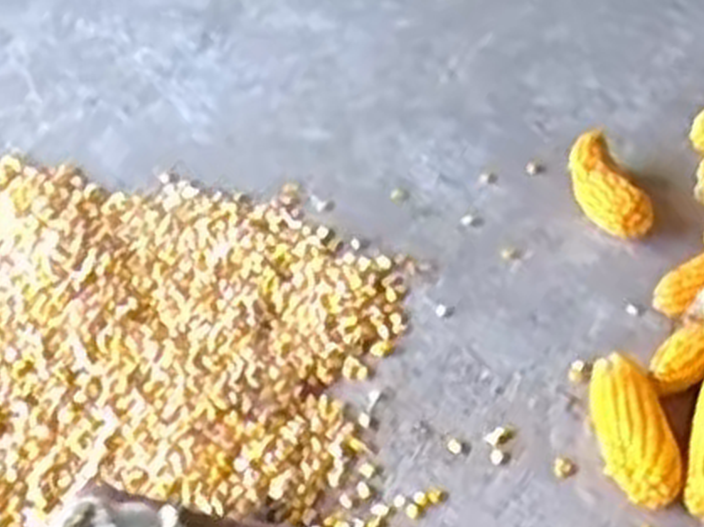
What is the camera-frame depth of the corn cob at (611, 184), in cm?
102.5
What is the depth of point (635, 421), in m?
0.827
